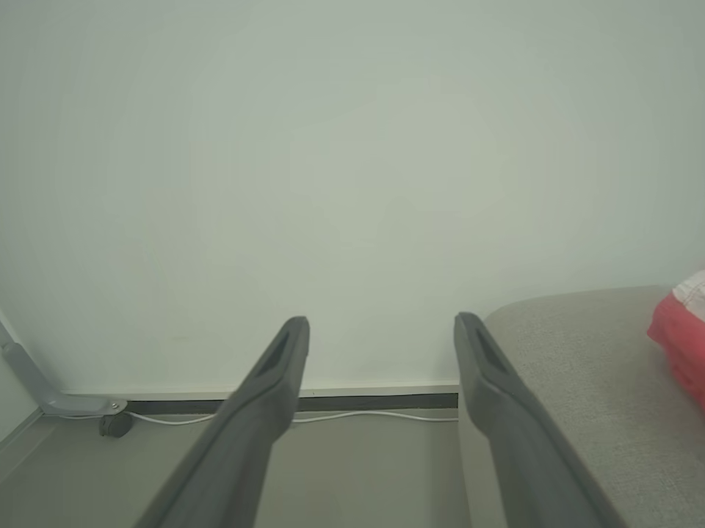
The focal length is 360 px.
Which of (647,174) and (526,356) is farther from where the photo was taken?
(647,174)

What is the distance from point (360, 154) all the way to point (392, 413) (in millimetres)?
541

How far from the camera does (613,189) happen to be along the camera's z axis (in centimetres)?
53.4

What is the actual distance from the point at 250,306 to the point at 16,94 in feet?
1.617

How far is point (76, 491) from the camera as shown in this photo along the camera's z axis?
70.8 cm

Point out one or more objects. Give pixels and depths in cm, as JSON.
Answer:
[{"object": "seat", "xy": [590, 397], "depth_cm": 29.3}]

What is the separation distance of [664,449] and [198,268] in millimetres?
704

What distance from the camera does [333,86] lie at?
53.0 centimetres

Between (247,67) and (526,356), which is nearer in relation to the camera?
(526,356)

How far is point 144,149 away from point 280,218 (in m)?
0.236

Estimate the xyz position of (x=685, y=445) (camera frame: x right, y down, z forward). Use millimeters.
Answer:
(237, 129, 225)

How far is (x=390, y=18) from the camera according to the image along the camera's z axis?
1.591ft

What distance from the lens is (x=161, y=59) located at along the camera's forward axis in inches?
21.41

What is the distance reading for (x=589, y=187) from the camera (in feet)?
1.767

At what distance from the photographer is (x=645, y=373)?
0.294m

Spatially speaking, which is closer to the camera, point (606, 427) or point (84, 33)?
point (606, 427)

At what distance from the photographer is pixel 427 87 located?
0.514 metres

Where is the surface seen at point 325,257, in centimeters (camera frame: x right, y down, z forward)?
(-4.8, -1.2, 65.1)
